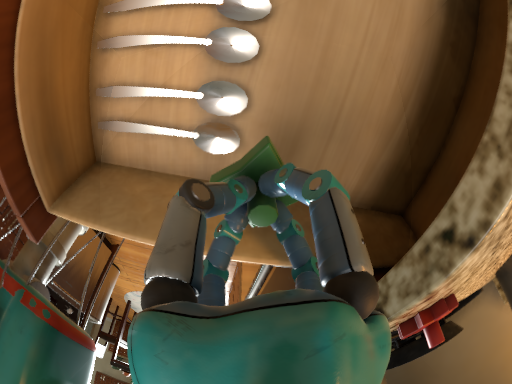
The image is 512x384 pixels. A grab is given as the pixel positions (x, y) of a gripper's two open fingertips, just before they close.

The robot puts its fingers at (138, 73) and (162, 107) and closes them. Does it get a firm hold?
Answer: No

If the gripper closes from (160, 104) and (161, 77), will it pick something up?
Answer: Yes

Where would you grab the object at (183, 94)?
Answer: [[162, 76], [162, 105]]

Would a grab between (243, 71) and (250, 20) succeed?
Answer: No

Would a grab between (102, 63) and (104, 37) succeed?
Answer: No

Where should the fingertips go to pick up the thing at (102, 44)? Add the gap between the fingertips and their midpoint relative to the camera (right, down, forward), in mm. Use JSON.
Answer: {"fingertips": [[167, 54], [169, 26]], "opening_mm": 32, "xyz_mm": [-90, -156, 148]}

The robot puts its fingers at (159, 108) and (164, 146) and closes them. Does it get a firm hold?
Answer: Yes

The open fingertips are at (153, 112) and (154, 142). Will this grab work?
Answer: Yes

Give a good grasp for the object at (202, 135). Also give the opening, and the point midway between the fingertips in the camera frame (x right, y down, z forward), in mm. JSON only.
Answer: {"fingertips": [[160, 114], [161, 141]], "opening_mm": 33, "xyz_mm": [-111, -74, 206]}

